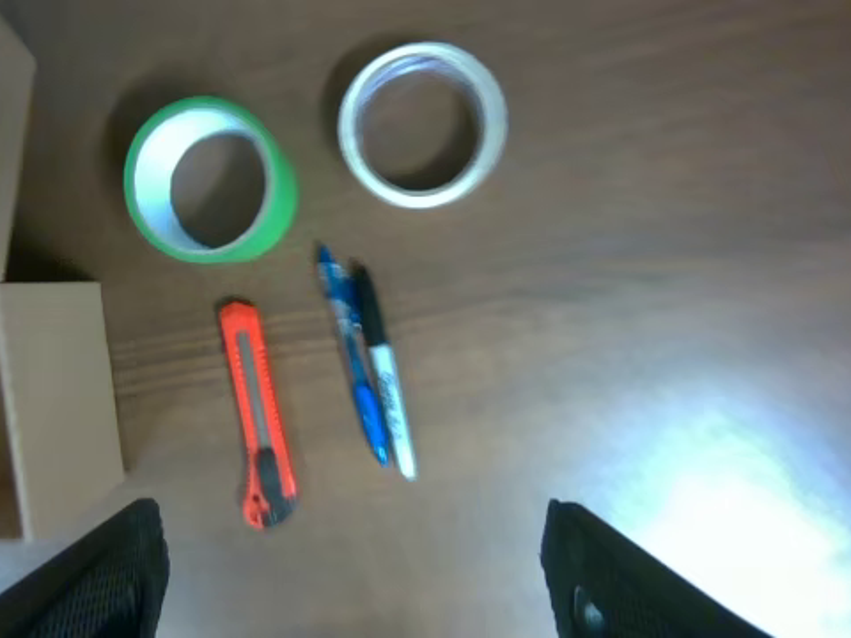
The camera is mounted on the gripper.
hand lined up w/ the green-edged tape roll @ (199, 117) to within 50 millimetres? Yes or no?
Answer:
No.
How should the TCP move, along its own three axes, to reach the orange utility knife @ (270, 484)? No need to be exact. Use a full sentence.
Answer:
It's 2 inches to the left, 7 inches down and 9 inches forward.
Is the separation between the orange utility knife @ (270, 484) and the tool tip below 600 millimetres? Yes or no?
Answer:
Yes.
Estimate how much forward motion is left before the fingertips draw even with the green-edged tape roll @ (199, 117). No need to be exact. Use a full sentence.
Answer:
The green-edged tape roll @ (199, 117) lies ahead of the gripper tips, along the gripper axis, by 11 inches.
